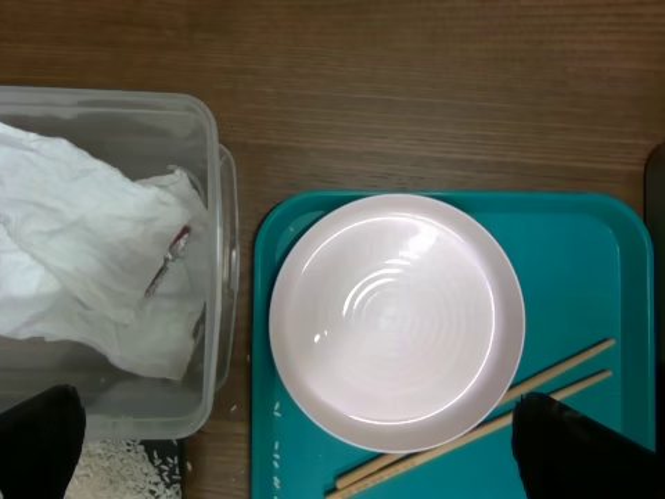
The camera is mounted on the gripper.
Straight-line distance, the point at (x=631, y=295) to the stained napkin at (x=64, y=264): 415 mm.
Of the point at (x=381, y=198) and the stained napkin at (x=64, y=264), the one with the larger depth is the point at (x=381, y=198).
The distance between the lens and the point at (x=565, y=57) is 374 mm.
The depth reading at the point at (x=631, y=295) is 364 mm.
